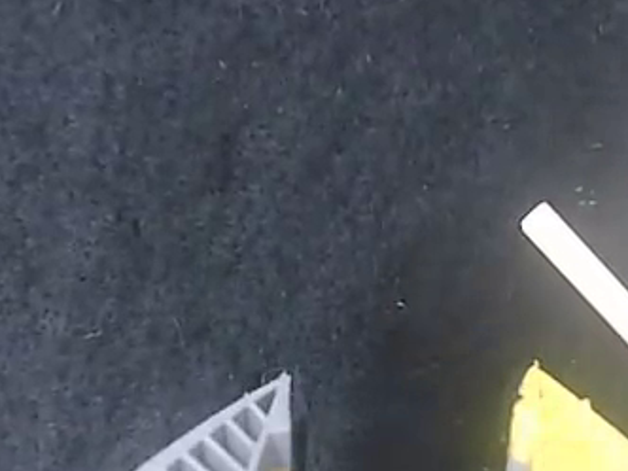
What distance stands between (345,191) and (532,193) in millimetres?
30

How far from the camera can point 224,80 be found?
140 millimetres

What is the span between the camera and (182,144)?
0.140 meters

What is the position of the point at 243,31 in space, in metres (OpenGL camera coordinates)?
(-0.011, 0.032, -0.139)

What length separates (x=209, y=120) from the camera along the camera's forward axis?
0.459 ft

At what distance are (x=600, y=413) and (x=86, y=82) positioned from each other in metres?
0.098

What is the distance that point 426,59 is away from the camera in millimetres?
137

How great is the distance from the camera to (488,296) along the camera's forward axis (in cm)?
13.7

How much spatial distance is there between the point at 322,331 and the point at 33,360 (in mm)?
47

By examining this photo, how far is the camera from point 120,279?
14.2 cm

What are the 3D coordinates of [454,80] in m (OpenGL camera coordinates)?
(0.022, 0.025, -0.137)

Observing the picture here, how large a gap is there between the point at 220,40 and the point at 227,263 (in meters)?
0.035

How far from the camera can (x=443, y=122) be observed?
137mm

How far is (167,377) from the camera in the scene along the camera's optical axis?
0.141m

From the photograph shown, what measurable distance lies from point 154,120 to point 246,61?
0.017 meters

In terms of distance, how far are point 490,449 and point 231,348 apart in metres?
0.045

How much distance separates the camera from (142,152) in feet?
0.462

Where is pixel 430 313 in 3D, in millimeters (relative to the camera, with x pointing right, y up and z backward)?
(19, -13, -138)
